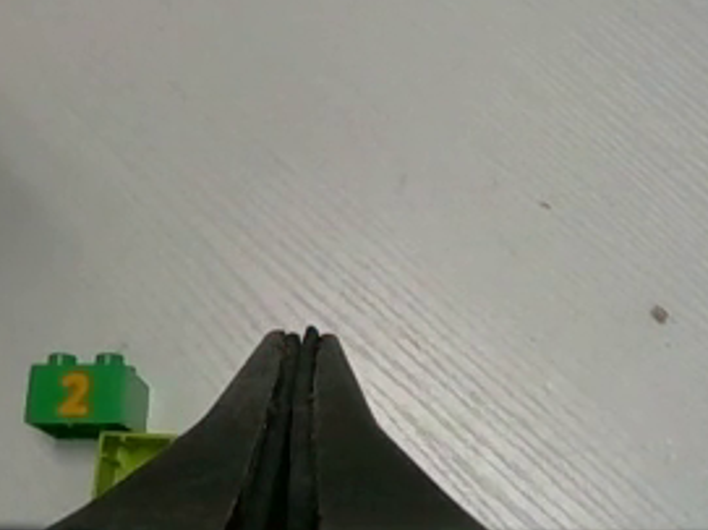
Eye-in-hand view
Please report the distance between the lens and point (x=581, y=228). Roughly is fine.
roughly 37 cm

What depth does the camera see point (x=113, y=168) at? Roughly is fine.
roughly 38 cm

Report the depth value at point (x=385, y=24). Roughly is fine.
roughly 40 cm

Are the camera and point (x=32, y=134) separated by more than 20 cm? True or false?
true

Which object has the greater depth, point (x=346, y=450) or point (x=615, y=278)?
point (x=615, y=278)

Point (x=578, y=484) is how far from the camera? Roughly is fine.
roughly 34 cm

